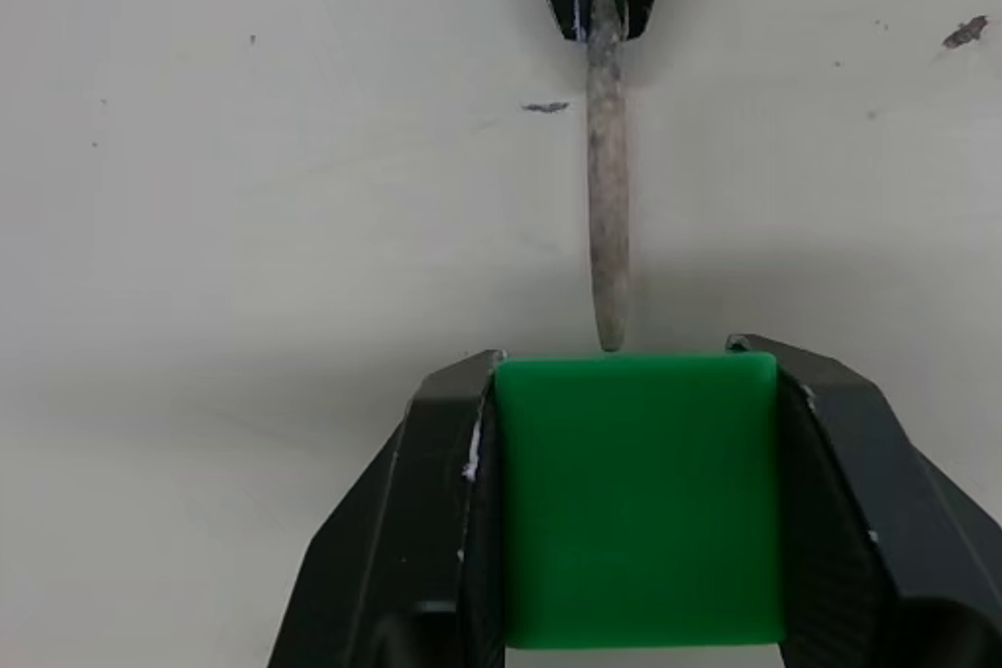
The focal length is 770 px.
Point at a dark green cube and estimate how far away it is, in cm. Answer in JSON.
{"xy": [641, 505], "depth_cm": 7.7}
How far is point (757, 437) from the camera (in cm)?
7.8
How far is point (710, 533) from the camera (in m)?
0.076
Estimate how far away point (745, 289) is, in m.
0.102
